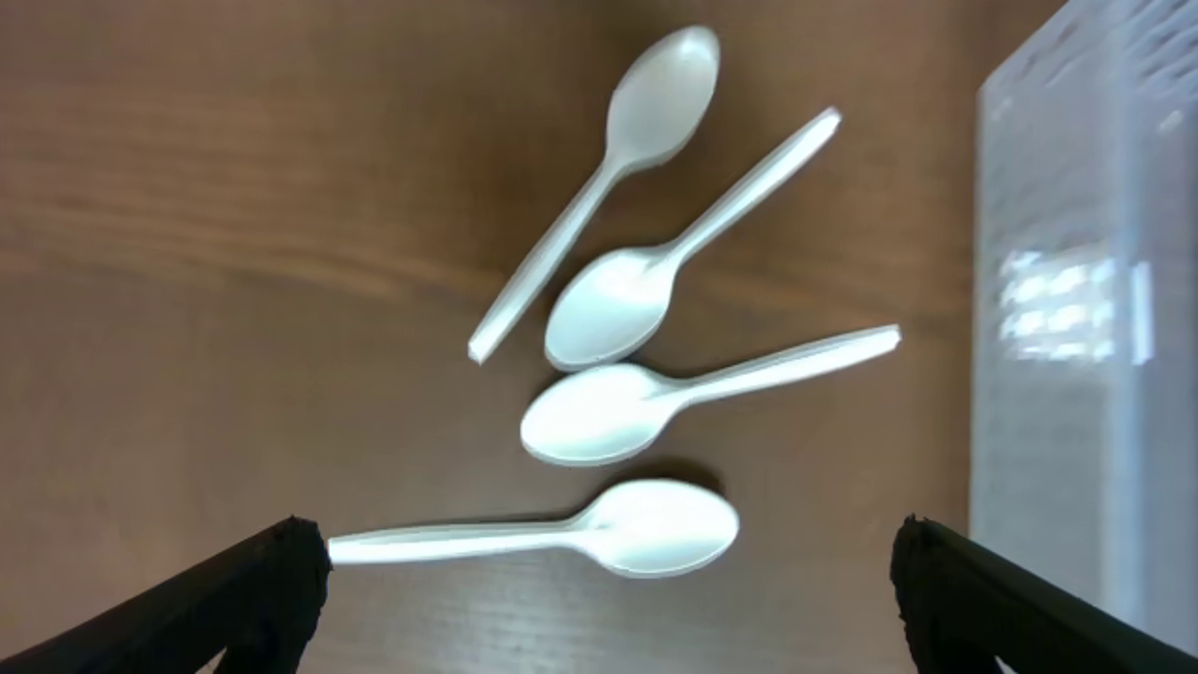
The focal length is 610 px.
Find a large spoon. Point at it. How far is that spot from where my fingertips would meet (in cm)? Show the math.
Where the fingertips would meet: pixel (598, 553), depth ≈ 9.5 cm
Large spoon: pixel (605, 410), depth ≈ 25.1 cm
Forward = object depth - fingertip depth = 25.1 - 9.5 = 15.6 cm
Right of the fingertips ≈ 0.1 cm
Down from the fingertips ≈ -0.4 cm
Distance = √(forward² + right² + down²) = √(15.6² + 0.1² + (-0.4)²) = 15.6 cm
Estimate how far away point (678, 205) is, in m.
0.269
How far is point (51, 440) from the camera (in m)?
0.252
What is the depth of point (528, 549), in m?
0.255
